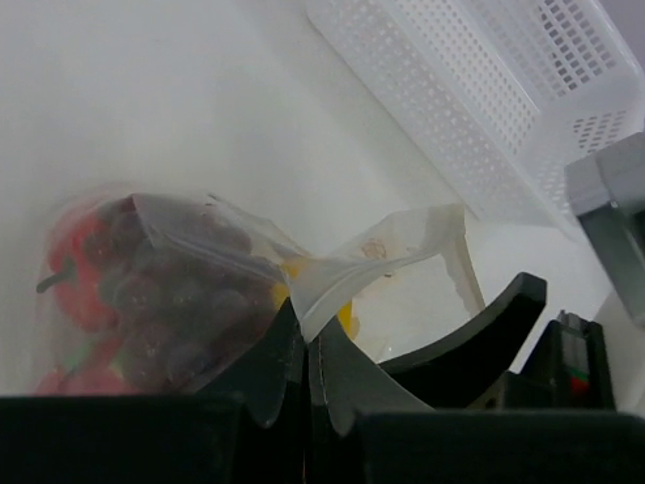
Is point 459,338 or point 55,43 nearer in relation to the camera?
point 459,338

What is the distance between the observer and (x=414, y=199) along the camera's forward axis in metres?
0.486

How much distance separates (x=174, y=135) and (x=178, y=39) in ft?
0.263

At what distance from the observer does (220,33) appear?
41.2 cm

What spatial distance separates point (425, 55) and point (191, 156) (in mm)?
188

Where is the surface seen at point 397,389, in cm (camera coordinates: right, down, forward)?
(1.2, 2.5, 8.6)

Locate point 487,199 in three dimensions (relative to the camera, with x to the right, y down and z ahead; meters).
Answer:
(0.153, -0.040, 0.481)

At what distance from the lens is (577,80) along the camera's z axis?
22.75 inches

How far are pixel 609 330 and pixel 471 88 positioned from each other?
0.447m

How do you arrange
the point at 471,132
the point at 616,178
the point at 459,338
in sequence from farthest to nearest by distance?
the point at 471,132 > the point at 459,338 > the point at 616,178

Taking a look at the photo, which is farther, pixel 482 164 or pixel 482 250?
pixel 482 250

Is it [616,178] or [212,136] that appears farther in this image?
[212,136]

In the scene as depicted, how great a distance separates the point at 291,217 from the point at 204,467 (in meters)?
0.381

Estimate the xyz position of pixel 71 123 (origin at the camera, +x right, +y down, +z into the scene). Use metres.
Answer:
(-0.169, -0.080, 0.336)

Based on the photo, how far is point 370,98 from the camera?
18.99 inches

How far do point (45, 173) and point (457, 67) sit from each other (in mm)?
422

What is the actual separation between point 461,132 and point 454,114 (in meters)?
0.018

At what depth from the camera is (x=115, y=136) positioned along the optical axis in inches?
13.77

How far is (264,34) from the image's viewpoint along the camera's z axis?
434mm

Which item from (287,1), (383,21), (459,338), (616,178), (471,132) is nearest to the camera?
(616,178)

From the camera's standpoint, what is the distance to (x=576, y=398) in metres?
0.142

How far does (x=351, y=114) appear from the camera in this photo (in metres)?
0.467

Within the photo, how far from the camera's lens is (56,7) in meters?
0.346
